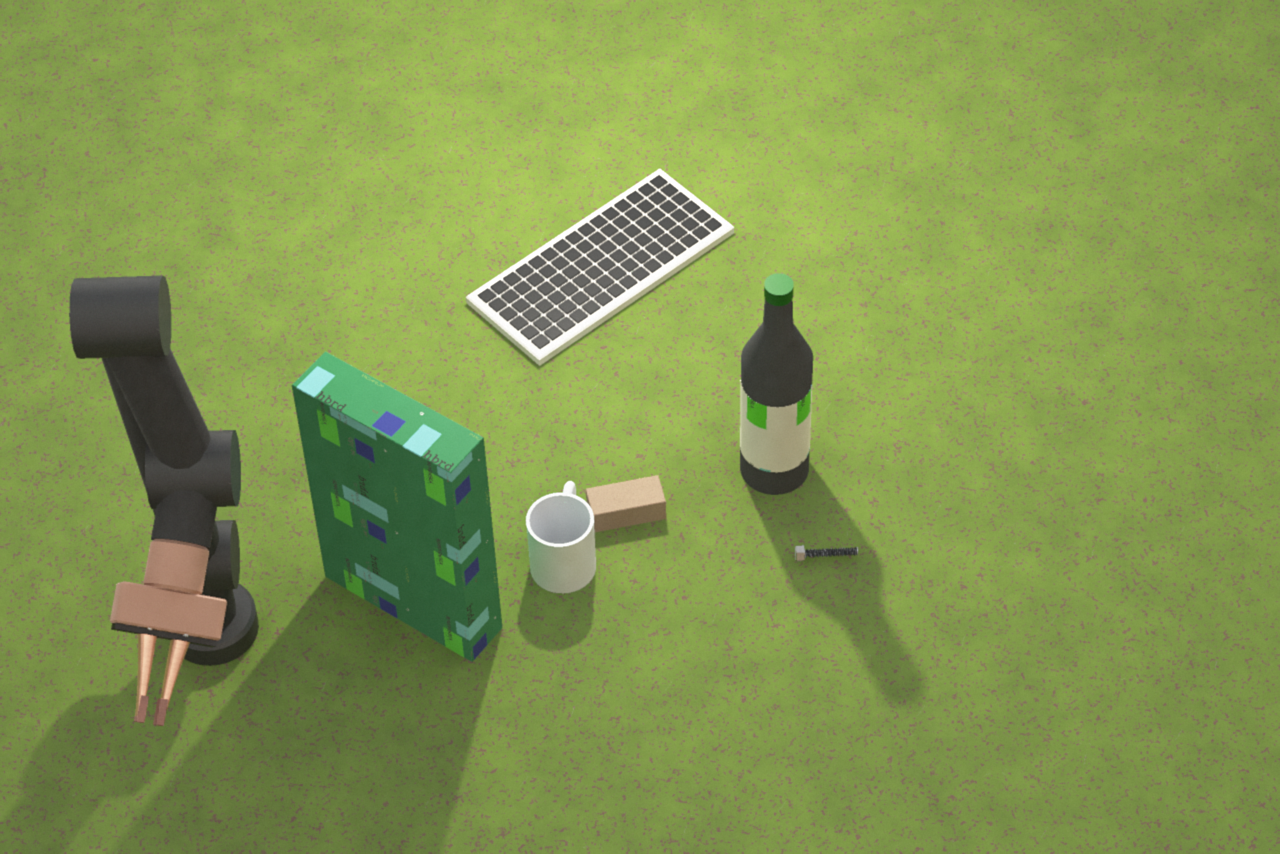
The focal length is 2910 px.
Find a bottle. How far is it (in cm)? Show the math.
Pixel: (776, 396)
Endpoints: (741, 383), (811, 384)
Apparent span = √((811 - 741)² + (384 - 383)²) = 70 px
Real span ≈ 7.3 cm
Depth = focal length · real span / apparent span = 2910 · 7.3 / 70 = 303.5 cm
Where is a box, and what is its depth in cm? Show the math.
Pixel: (626, 503)
Endpoints: (592, 510), (663, 496)
Apparent span = √((663 - 592)² + (510 - 496)²) = 72 px
Real span ≈ 7.9 cm
Depth = focal length · real span / apparent span = 2910 · 7.9 / 72 = 319.3 cm
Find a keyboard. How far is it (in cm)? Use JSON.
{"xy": [599, 266], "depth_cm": 337.6}
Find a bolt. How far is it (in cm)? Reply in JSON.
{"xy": [823, 552], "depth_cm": 311.4}
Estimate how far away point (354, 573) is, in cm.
307.1
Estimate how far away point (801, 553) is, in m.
3.109
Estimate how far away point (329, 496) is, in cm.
298.6
